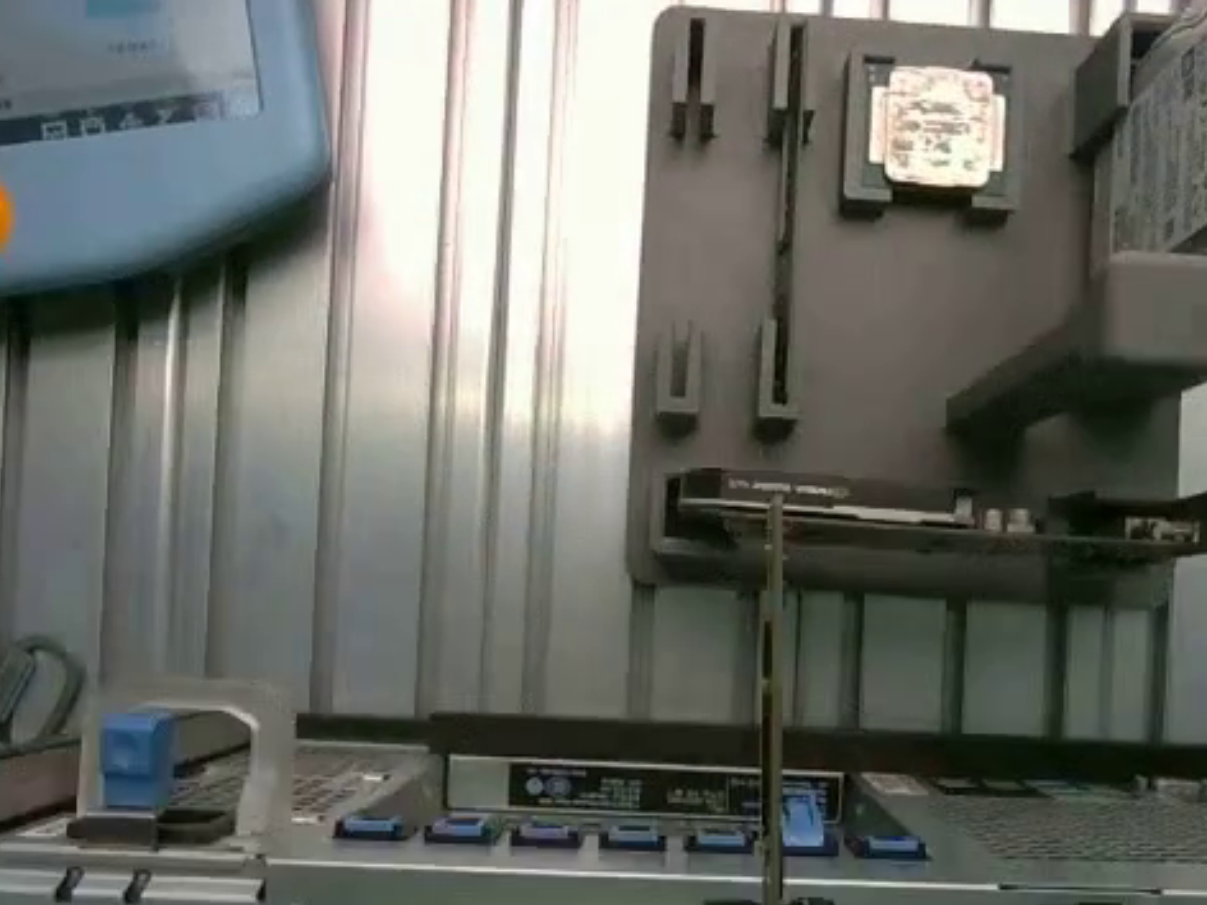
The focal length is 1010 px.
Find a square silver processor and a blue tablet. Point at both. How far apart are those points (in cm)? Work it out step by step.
Square silver processor: at (942, 111), depth ≈ 36.5 cm
Blue tablet: at (90, 129), depth ≈ 34.0 cm
Gap in the image plane ≈ 29.7 cm
Depth gap = 36.5 - 34.0 = 2.5 cm
Total distance = sqrt(gap in the image plane^2 + depth gap^2) = sqrt(29.7^2 + 2.5^2) = 29.8 cm
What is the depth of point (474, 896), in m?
0.211
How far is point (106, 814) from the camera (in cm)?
21.4
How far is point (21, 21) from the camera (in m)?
0.343
